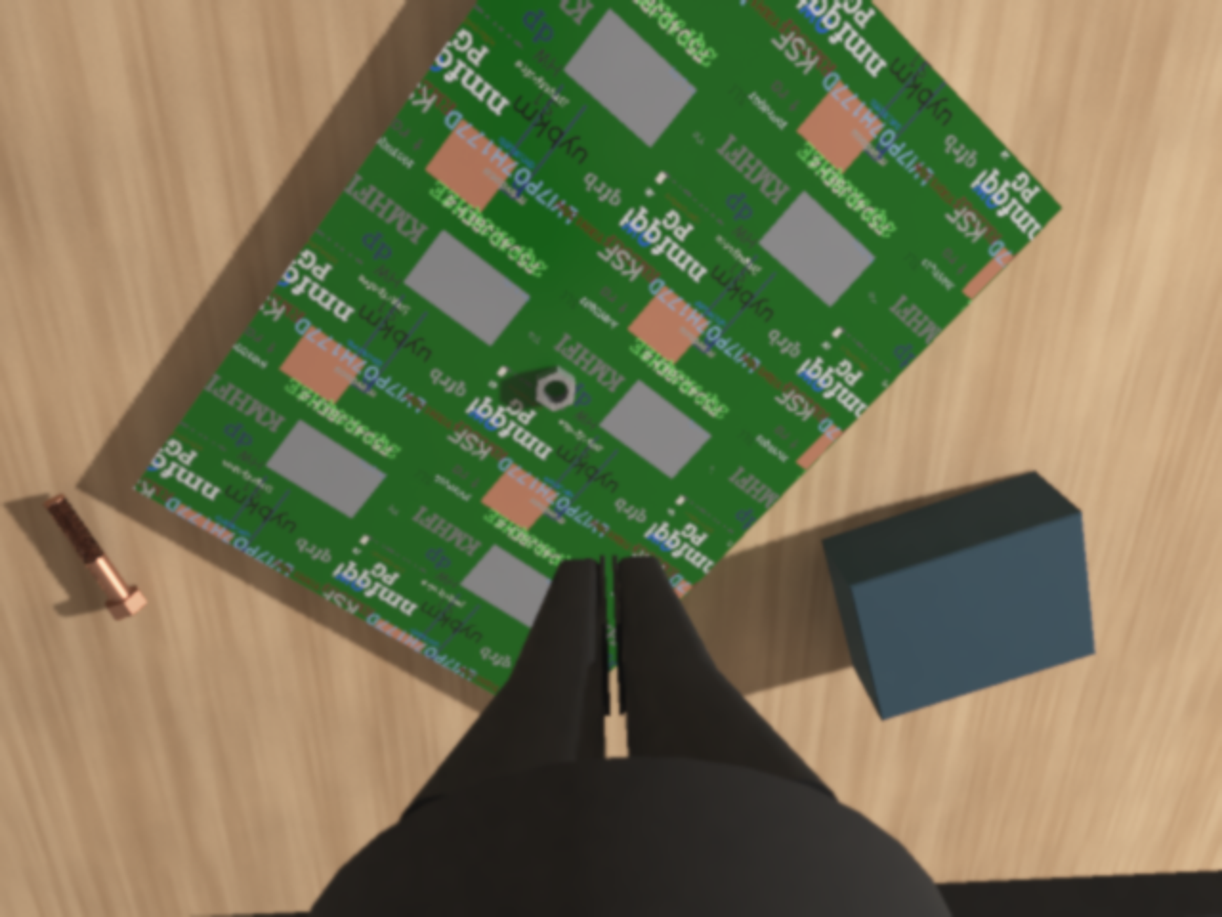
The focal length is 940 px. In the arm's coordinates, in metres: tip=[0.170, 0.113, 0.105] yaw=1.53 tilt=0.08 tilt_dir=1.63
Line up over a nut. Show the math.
Nut: at (562, 398)
Spot straight below the gripper: (568, 365)
Gap right in the image ≈ -0.002 m
Gap up in the image ≈ -0.008 m
Image right, in the arm's axes = (cos(yaw), sin(yaw)) = (cos(1.53), sin(1.53)) = (0.041, 0.999)
Image up, in the arm's axes = (-sin(yaw), cos(yaw)) = (-0.999, 0.041)
Move = gap right · image right + gap up · image up = -0.002 · (0.041, 0.999) + (-0.008) · (-0.999, 0.041) = (0.008, -0.002) m
New position = tip + move = (0.170, 0.113) + (0.008, -0.002) = (0.178, 0.111) m
Length of the move = √(0.008² + (-0.002)²) = 0.008 m
Lined up before moving (within 0.02 m)? 0.008 < 0.02, so yes
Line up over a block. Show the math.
Block: at (963, 593)
Spot straight below the gripper: (568, 365)
Gap right in the image ≈ 0.110 m
Gap up in the image ≈ -0.072 m
Image right, in the arm's axes = (cos(yaw), sin(yaw)) = (cos(1.53), sin(1.53)) = (0.041, 0.999)
Image up, in the arm's axes = (-sin(yaw), cos(yaw)) = (-0.999, 0.041)
Move = gap right · image right + gap up · image up = 0.110 · (0.041, 0.999) + (-0.072) · (-0.999, 0.041) = (0.076, 0.107) m
New position = tip + move = (0.170, 0.113) + (0.076, 0.107) = (0.246, 0.220) m
Length of the move = √(0.076² + 0.107²) = 0.131 m
Lined up before moving (within 0.02 m)? 0.131 ≥ 0.02, so no
